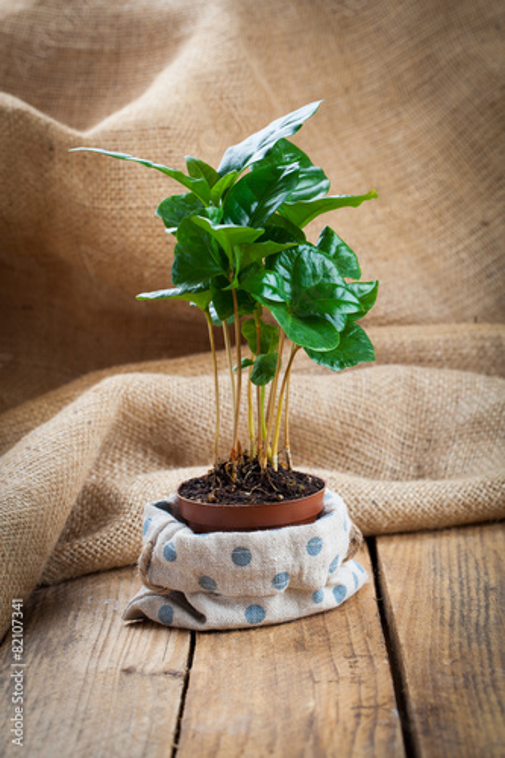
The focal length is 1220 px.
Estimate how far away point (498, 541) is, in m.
1.045
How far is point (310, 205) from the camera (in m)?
0.848
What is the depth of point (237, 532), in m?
0.862
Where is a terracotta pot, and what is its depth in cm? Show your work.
Pixel: (250, 514)
Edge pixels: (182, 517), (322, 510)
Apparent span = √((322 - 182)² + (517 - 510)²) = 140 px
Actual span ≈ 10.0 cm
Depth = focal length · actual span / apparent span = 1220 · 10.0 / 140 = 87.1 cm
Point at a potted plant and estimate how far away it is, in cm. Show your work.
Pixel: (261, 311)
Edge pixels: (261, 526), (264, 129)
Apparent span = √((264 - 261)² + (526 - 129)²) = 397 px
Actual span ≈ 27.8 cm
Depth = focal length · actual span / apparent span = 1220 · 27.8 / 397 = 85.4 cm
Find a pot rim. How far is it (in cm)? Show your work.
Pixel: (254, 505)
Edge pixels: (179, 499), (323, 491)
Apparent span = √((323 - 179)² + (499 - 491)²) = 144 px
Actual span ≈ 10.2 cm
Depth = focal length · actual span / apparent span = 1220 · 10.2 / 144 = 86.4 cm
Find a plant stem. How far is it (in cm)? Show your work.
Pixel: (238, 378)
Edge pixels: (235, 290), (235, 460)
Apparent span = 460 - 290 = 170 px
Actual span ≈ 12.5 cm
Depth = focal length · actual span / apparent span = 1220 · 12.5 / 170 = 89.7 cm
